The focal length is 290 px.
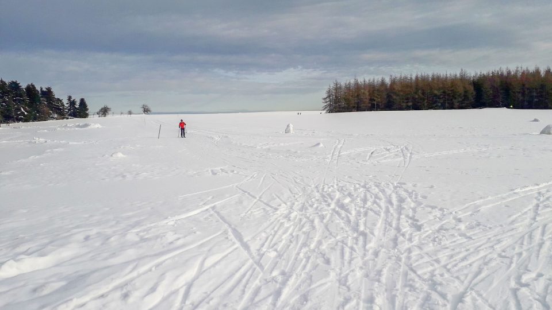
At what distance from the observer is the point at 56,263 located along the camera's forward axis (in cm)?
419

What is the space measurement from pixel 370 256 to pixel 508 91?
81.0 metres

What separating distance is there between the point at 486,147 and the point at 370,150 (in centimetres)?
574

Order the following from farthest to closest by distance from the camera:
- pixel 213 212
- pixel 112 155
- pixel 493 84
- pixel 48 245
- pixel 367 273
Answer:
pixel 493 84 > pixel 112 155 > pixel 213 212 > pixel 48 245 > pixel 367 273

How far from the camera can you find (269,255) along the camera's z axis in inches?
173

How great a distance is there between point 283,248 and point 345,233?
122 centimetres

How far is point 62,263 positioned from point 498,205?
318 inches

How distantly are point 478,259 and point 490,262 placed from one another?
0.47 ft

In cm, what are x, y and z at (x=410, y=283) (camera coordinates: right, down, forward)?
(165, 158, 358)

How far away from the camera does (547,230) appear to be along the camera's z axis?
16.1 feet

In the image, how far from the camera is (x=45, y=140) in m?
24.2

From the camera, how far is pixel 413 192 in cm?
755

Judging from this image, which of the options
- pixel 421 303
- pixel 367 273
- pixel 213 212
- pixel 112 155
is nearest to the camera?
pixel 421 303

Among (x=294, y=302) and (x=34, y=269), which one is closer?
(x=294, y=302)

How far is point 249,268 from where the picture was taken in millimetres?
4027

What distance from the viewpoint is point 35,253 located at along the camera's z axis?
14.7 feet

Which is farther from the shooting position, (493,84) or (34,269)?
(493,84)

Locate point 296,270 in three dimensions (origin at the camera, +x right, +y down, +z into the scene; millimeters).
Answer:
(284, 1560, 3957)

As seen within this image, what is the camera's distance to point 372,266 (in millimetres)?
4000

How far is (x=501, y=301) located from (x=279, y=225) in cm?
338

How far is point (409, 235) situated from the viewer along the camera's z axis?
195 inches

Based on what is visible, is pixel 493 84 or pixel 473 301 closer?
pixel 473 301

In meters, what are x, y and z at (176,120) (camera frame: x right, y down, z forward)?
(-21.24, -7.33, 62.62)
